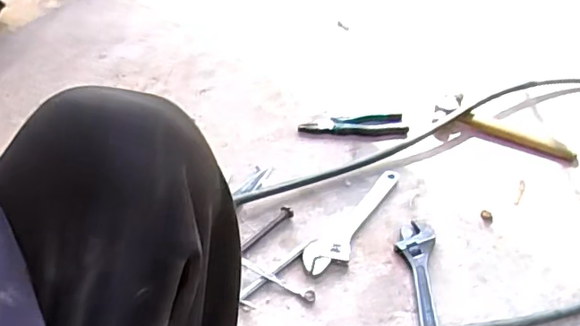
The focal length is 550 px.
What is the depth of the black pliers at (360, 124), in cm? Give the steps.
Edge pixels: (298, 126), (409, 126)
Physical span across the view ≈ 20.5 cm
Span in pixels = 409 − 298 = 111 px
Distance = focal length × physical span ÷ span in pixels = 550 × 20.5 ÷ 111 = 101.6 cm
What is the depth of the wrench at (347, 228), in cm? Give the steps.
Edge pixels: (304, 269), (399, 179)
Physical span across the view ≈ 20.1 cm
Span in pixels = √((399 − 304)² + (269 − 179)²) = 131 px
Distance = focal length × physical span ÷ span in pixels = 550 × 20.1 ÷ 131 = 84.4 cm
